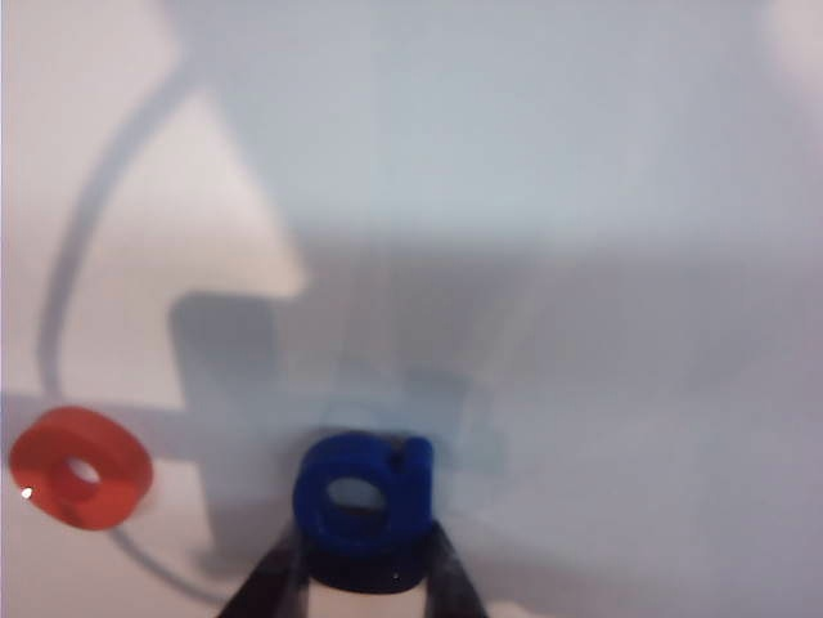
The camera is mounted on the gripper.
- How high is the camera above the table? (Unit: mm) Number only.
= 81
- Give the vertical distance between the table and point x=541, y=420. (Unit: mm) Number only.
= 0
